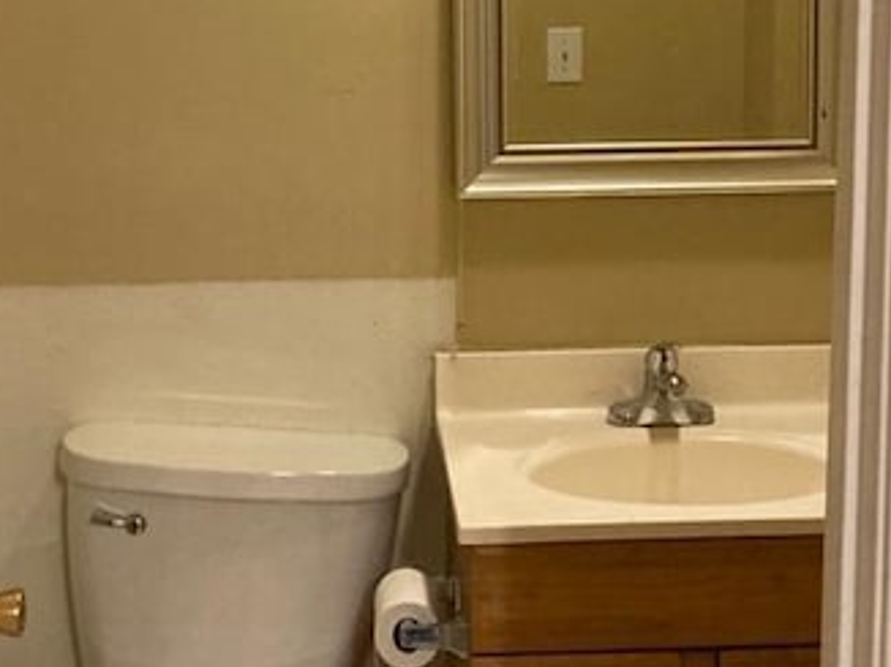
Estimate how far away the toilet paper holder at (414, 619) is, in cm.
209.6
